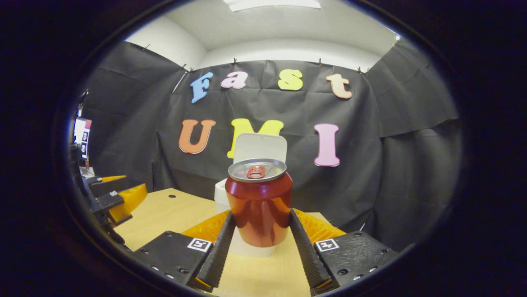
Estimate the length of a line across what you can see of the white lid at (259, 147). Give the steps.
Physical span ~ 19.3 cm
Edge pixels: (234, 147), (286, 147)
Apparent span = 286 - 234 = 52 px
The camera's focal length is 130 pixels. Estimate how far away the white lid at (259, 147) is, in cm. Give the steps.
Depth = focal length * physical span / apparent span = 130 * 19.3 / 52 = 48.2 cm
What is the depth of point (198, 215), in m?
0.576
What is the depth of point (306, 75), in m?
0.838
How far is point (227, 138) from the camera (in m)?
0.867
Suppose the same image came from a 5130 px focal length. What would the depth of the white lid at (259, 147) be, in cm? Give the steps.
Depth = focal length * physical span / apparent span = 5130 * 19.3 / 52 = 1904.0 cm
